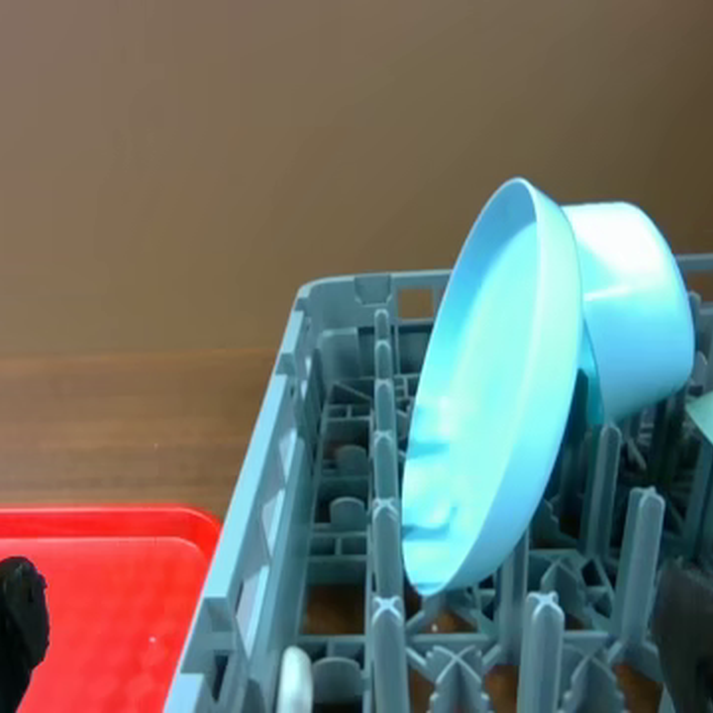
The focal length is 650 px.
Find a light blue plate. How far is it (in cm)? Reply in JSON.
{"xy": [502, 359], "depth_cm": 33.3}
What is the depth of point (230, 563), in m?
0.227
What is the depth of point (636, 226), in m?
0.295
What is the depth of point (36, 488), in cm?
45.7
